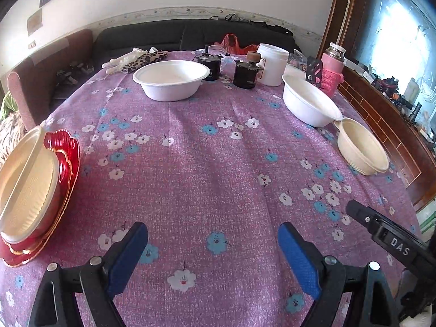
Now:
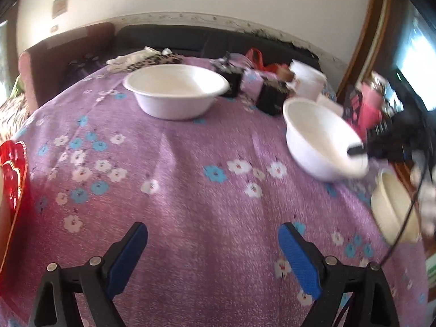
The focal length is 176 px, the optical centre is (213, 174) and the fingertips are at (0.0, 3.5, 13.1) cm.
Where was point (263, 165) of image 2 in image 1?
[242, 121]
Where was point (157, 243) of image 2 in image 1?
[179, 171]
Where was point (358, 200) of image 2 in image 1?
[323, 140]
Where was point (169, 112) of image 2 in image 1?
[170, 95]
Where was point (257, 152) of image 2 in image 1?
[237, 114]
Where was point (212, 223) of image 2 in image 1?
[212, 156]
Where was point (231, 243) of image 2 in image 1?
[226, 165]
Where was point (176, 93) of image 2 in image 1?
[173, 81]
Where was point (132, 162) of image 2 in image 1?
[152, 130]
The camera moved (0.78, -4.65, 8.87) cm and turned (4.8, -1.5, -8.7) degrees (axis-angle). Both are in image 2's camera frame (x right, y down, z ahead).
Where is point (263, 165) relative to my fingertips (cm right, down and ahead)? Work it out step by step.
In image 1: (242, 121)
Lens distortion: too large to triangulate
Depth by eye ≈ 20.2 cm
Right of the camera ≈ 5.9 cm
Down from the camera ≈ -1.0 cm
From the fingertips = (right, down, depth) - fingertips = (5.9, -1.0, 20.2) - (0.0, 3.5, 13.1) = (5.9, -4.5, 7.1) cm
Between the fingers? no
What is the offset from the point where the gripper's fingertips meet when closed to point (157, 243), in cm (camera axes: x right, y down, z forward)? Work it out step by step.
In image 1: (179, 171)
Lens distortion: too large to triangulate
Depth by eye ≈ 12.5 cm
Right of the camera ≈ -4.4 cm
Down from the camera ≈ 5.4 cm
From the fingertips = (right, down, depth) - fingertips = (-4.4, 5.4, 12.5) - (0.0, 3.5, 13.1) = (-4.4, 1.9, -0.6) cm
Between the fingers? maybe
